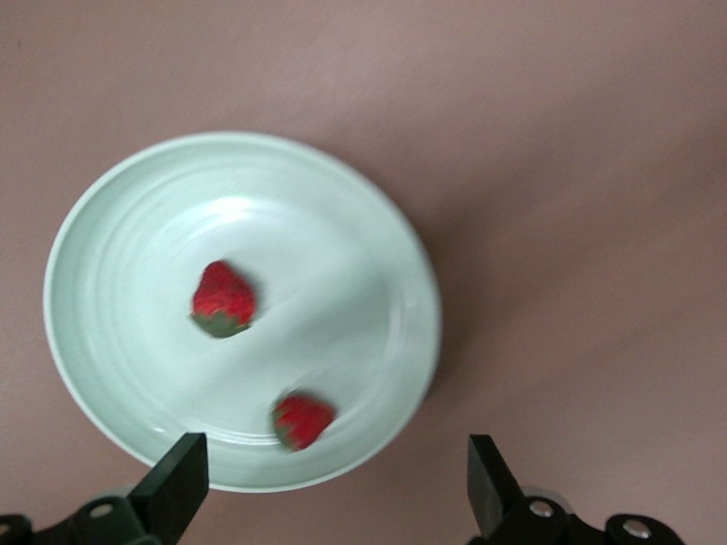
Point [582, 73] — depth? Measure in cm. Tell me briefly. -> About 21.4 cm.
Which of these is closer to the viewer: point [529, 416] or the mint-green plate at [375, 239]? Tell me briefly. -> The mint-green plate at [375, 239], by the look of it.
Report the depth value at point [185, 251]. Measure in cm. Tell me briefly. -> 22.9 cm from the camera.
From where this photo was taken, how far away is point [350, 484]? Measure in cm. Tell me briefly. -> Maybe 28.1 cm.
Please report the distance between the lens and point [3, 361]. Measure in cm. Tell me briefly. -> Somewhere near 25.1 cm.
